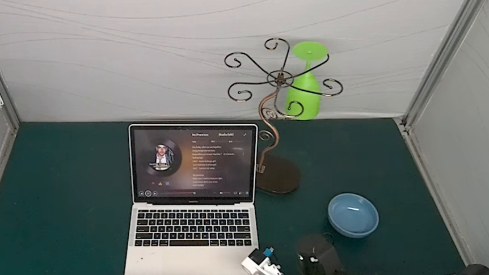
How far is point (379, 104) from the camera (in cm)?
125.0
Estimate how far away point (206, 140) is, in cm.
98.5
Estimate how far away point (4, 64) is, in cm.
110.4
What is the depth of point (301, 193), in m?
1.086
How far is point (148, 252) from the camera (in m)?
0.959
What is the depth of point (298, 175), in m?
1.099
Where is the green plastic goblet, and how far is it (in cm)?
(303, 98), 96.9 cm
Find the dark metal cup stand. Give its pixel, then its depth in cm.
(277, 175), 107.3 cm
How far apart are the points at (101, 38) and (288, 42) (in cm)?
47.2
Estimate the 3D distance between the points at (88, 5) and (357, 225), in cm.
83.1
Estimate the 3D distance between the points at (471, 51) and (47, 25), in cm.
103.9
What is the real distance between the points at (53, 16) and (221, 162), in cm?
54.3
